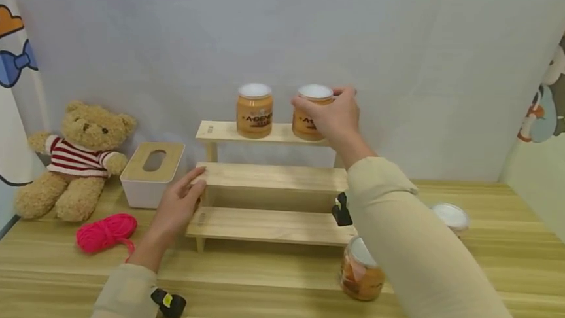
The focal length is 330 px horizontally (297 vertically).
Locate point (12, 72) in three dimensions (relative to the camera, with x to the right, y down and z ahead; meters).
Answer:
(-0.526, -0.186, 0.576)

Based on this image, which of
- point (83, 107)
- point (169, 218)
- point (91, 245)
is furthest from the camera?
point (83, 107)

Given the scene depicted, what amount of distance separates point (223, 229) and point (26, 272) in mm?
329

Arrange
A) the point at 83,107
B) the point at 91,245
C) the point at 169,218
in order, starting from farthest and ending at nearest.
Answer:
the point at 83,107
the point at 91,245
the point at 169,218

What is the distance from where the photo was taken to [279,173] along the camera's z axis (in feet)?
2.004

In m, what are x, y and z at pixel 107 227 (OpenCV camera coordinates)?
(-0.304, 0.132, 0.558)

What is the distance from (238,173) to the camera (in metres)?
0.594

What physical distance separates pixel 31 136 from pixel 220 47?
1.479 feet

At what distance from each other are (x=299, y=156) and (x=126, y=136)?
0.390m

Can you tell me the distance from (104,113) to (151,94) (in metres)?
0.110

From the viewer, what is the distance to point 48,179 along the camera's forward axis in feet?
2.052

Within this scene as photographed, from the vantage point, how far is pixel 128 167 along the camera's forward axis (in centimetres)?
62.8

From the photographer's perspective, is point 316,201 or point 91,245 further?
point 316,201

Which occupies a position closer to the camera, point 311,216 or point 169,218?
point 169,218

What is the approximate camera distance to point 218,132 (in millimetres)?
606

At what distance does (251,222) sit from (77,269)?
0.993ft

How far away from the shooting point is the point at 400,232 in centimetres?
34.5

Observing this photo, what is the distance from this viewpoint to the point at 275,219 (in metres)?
0.600

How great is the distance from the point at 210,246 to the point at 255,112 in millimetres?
269

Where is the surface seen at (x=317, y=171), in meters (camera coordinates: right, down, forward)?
(0.062, 0.024, 0.630)

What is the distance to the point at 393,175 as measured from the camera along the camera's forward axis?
0.409 metres

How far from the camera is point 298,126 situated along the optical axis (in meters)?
0.588

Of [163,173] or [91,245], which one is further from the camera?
[163,173]
